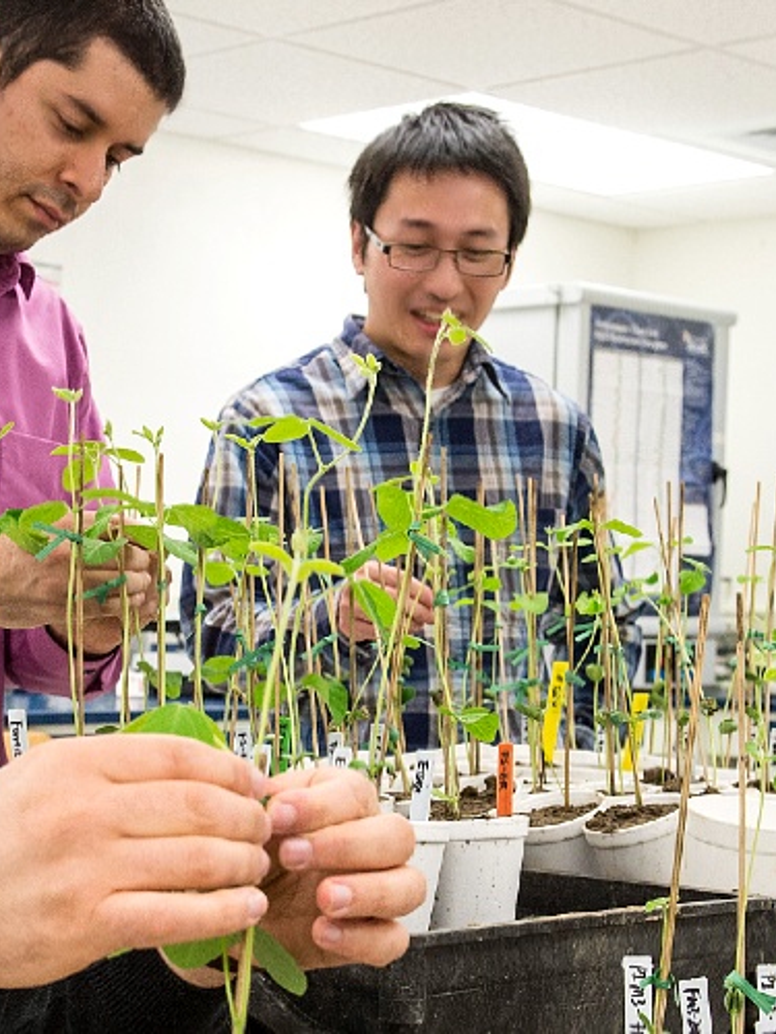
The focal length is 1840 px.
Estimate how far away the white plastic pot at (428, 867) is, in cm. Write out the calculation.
Endpoints: (430, 820), (421, 934)
Real size: about 7.5 cm
Size in pixels = sqrt((430 - 421)^2 + (934 - 820)^2) = 114 px
Distance from the camera = focal length * real size / size in pixels = 1840 * 7.5 / 114 = 121.1 cm
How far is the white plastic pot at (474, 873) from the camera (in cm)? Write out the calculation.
Endpoints: (479, 818), (479, 927)
Real size: about 7.4 cm
Size in pixels = 927 - 818 = 109 px
Distance from the camera = focal length * real size / size in pixels = 1840 * 7.4 / 109 = 124.9 cm
